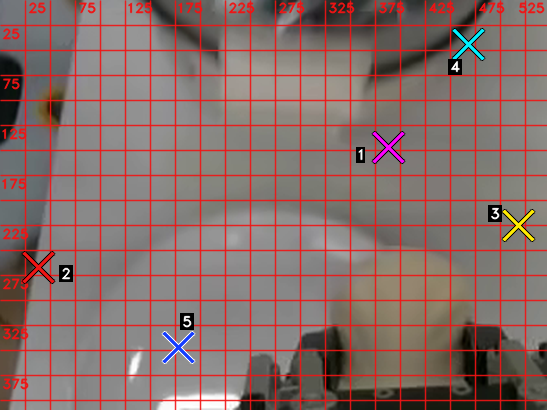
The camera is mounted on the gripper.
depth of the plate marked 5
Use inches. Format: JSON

{"result_in": 18.8}

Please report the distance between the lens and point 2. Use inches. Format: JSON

{"result_in": 19.2}

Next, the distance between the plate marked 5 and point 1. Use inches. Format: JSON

{"result_in": 10.4}

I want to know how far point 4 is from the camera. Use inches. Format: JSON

{"result_in": 21.2}

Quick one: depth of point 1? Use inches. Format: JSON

{"result_in": 20.4}

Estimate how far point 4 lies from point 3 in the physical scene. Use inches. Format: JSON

{"result_in": 7.7}

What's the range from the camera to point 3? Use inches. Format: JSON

{"result_in": 19.9}

